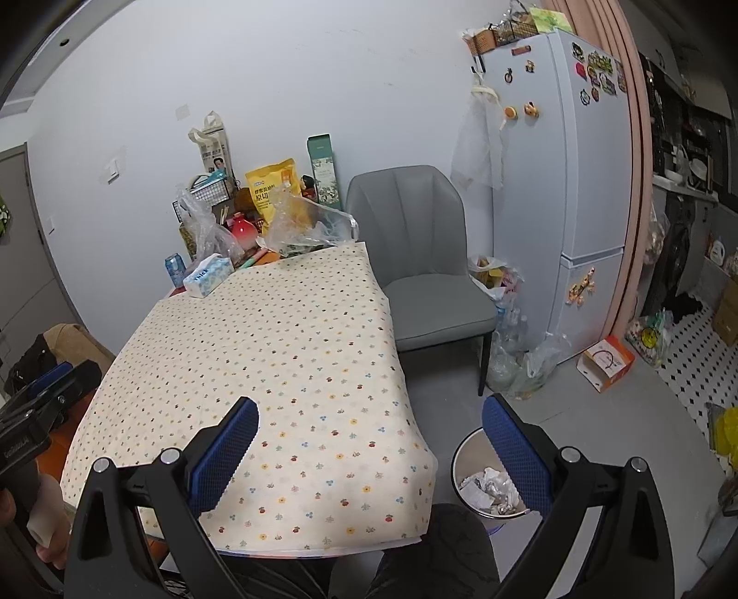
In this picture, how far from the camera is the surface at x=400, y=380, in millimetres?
Estimated at 375 mm.
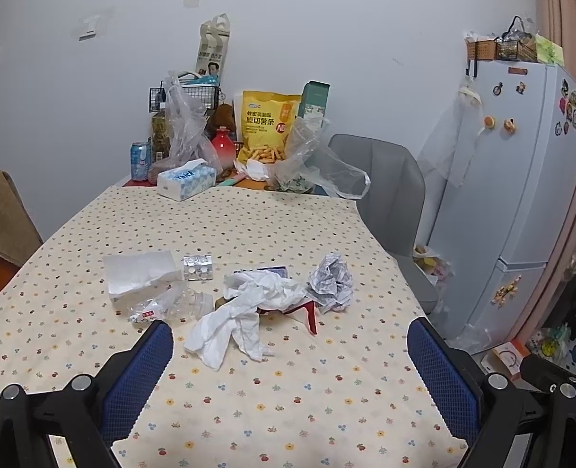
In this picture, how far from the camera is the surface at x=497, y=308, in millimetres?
Estimated at 1051 mm.
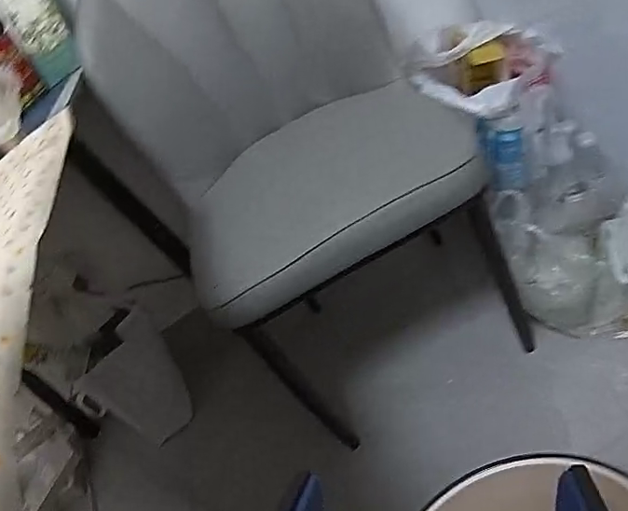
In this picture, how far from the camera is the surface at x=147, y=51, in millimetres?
Estimated at 920 mm.
